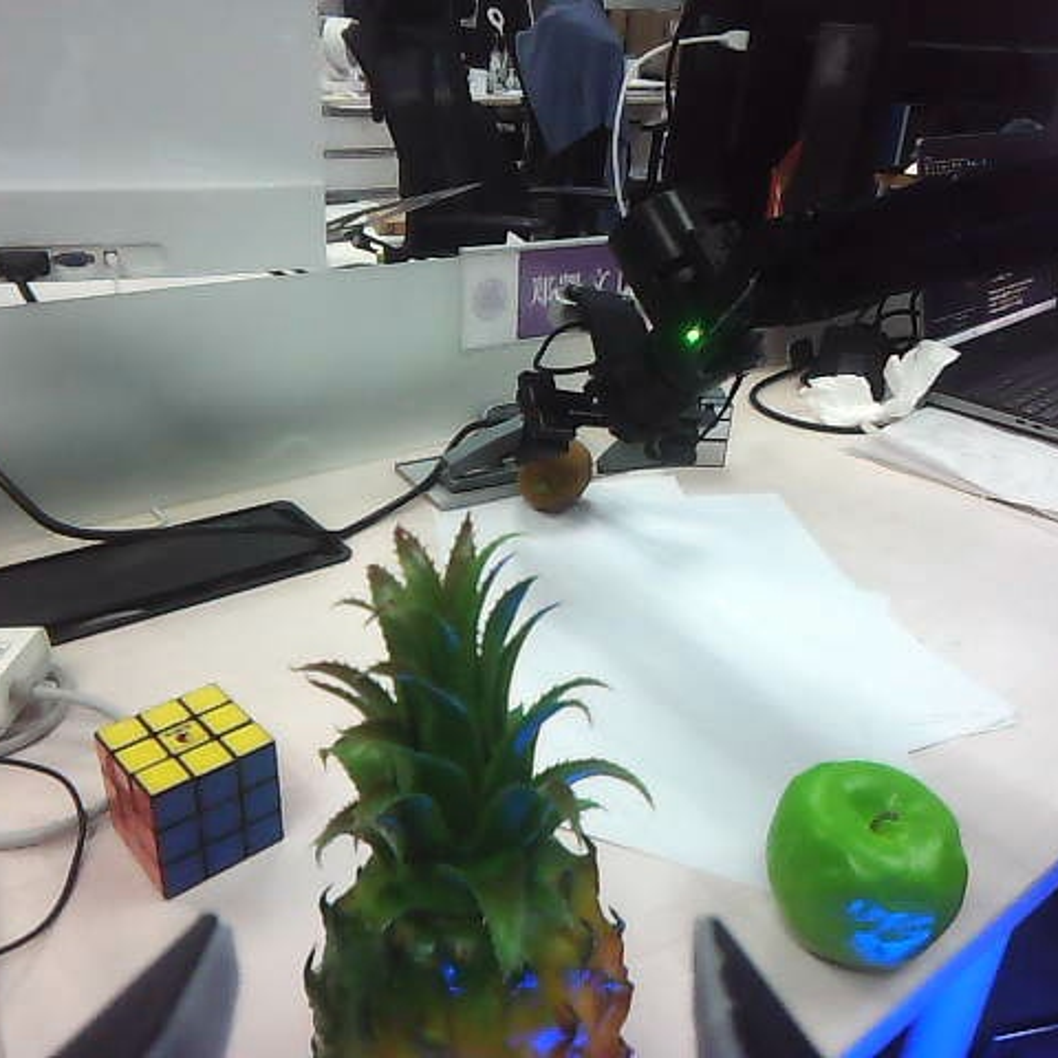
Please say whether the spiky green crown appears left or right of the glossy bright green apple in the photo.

left

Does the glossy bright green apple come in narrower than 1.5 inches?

no

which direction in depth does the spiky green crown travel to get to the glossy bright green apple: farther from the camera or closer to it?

farther

